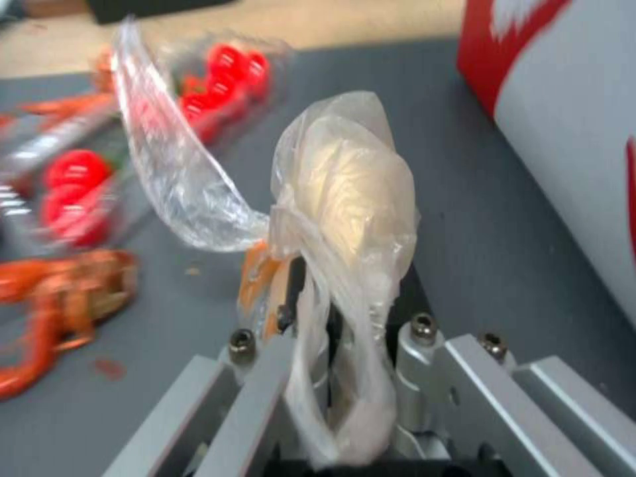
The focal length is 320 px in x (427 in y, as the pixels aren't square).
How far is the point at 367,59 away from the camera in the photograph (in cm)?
29.1

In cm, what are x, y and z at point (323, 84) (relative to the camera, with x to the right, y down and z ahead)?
(0.4, -9.9, 27.5)

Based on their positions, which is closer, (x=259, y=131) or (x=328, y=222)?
(x=328, y=222)

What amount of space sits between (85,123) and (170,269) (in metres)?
0.171

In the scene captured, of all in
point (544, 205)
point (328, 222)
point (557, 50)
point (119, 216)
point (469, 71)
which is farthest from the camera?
point (469, 71)

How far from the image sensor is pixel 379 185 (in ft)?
0.367

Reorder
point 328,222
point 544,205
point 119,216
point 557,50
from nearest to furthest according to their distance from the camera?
point 328,222 < point 557,50 < point 544,205 < point 119,216

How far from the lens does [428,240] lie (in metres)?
0.165

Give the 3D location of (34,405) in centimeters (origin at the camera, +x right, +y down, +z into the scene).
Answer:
(-12.7, 5.6, 14.3)

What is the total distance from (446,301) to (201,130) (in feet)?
0.590

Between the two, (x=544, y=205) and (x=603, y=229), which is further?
(x=544, y=205)

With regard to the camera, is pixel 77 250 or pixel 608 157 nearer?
pixel 608 157

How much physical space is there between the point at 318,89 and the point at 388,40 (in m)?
0.093

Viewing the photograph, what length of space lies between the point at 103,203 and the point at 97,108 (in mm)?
126

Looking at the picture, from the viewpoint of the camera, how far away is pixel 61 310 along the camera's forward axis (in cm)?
14.5

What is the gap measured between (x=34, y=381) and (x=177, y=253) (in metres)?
0.076

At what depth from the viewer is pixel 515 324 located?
0.134 meters

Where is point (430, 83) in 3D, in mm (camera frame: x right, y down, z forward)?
(88, -92, 253)

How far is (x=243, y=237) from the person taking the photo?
15.8cm

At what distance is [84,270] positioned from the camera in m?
0.150

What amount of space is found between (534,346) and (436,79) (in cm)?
18.1

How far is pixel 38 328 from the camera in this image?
0.143m

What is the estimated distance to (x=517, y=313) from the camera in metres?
0.137
